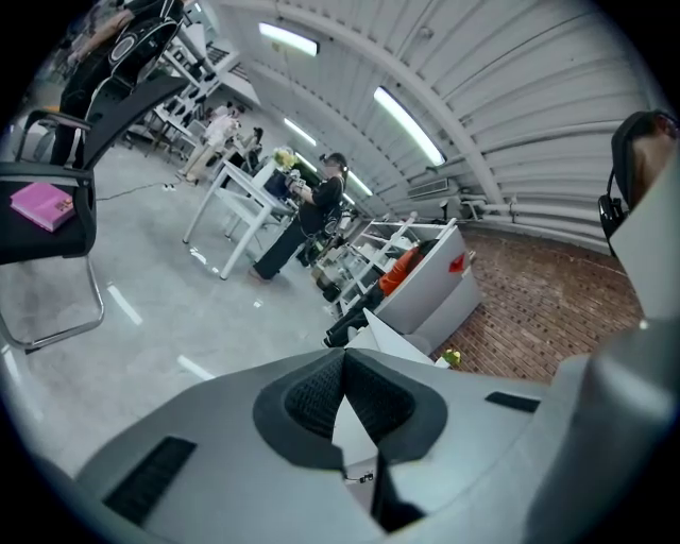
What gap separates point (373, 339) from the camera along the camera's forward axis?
0.565 meters

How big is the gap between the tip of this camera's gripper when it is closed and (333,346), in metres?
1.601

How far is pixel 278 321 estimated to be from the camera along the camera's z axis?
52.99 inches

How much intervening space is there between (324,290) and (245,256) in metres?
1.465

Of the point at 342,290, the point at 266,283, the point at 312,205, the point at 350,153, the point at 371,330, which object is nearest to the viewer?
the point at 371,330

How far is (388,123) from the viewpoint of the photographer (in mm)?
2178

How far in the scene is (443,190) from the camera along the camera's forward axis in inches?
87.45

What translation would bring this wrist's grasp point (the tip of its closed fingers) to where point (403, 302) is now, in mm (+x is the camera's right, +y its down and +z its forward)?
(419, 186, 982)

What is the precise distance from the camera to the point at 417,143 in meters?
2.167

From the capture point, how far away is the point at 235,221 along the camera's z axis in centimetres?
173.0

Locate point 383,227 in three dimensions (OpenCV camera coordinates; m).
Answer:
(0.958, -0.986, 3.750)

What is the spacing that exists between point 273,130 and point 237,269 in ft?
16.514

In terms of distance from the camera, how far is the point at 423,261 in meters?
1.029

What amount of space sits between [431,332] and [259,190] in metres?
1.927

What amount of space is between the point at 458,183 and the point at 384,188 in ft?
7.964

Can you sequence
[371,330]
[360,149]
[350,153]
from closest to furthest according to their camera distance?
[371,330]
[360,149]
[350,153]

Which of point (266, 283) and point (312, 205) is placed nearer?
point (312, 205)

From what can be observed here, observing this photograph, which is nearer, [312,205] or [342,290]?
[312,205]

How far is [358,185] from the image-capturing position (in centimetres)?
457.2

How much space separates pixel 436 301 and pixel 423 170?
8.840 ft

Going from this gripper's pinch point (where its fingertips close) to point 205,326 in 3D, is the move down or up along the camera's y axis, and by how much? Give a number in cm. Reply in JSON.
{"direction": "down", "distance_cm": 29.6}

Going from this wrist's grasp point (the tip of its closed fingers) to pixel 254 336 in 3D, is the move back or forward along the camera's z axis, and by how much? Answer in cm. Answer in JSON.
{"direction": "forward", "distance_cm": 89.8}

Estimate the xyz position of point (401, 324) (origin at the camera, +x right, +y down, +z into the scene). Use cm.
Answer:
(46.0, 44.6, 120.0)

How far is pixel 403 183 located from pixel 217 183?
3678mm

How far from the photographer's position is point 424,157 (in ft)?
7.642

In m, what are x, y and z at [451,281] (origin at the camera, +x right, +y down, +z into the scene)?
(0.889, 0.102, 1.182)

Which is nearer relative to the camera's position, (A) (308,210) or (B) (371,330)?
(B) (371,330)
